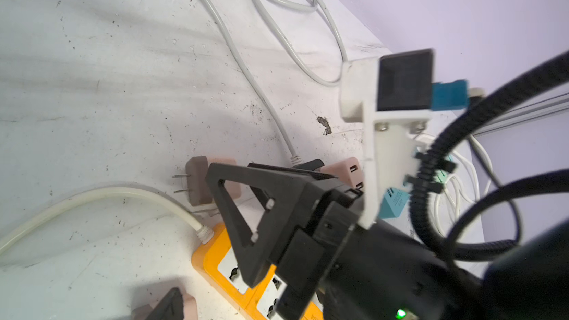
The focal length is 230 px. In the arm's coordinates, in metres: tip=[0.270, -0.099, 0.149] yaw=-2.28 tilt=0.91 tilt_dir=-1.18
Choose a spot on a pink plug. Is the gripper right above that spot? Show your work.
Pink plug: at (197, 179)
Going straight down, the gripper lands at: (177, 275)
Error right in the image ≈ 0.003 m
Error up in the image ≈ 0.075 m
Image right, in the arm's axes = (cos(yaw), sin(yaw)) = (cos(-2.28), sin(-2.28)) = (-0.651, -0.759)
Image up, in the arm's axes = (-sin(yaw), cos(yaw)) = (0.759, -0.651)
Move = error right · image right + error up · image up = 0.003 · (-0.651, -0.759) + 0.075 · (0.759, -0.651) = (0.055, -0.051) m
Target = tip + move = (0.270, -0.099) + (0.055, -0.051) = (0.325, -0.150) m
Distance to move = √(0.055² + (-0.051)²) = 0.075 m
Lined up (within 0.02 m)? 0.075 ≥ 0.02, so no
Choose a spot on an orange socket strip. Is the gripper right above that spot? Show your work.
Orange socket strip: at (255, 298)
Going straight down, the gripper lands at: (177, 275)
Error right in the image ≈ 0.062 m
Error up in the image ≈ -0.020 m
Image right, in the arm's axes = (cos(yaw), sin(yaw)) = (cos(-2.28), sin(-2.28)) = (-0.651, -0.759)
Image up, in the arm's axes = (-sin(yaw), cos(yaw)) = (0.759, -0.651)
Move = error right · image right + error up · image up = 0.062 · (-0.651, -0.759) + (-0.020) · (0.759, -0.651) = (-0.056, -0.034) m
Target = tip + move = (0.270, -0.099) + (-0.056, -0.034) = (0.214, -0.133) m
Distance to move = √((-0.056)² + (-0.034)²) = 0.066 m
Lined up (within 0.02 m)? 0.066 ≥ 0.02, so no
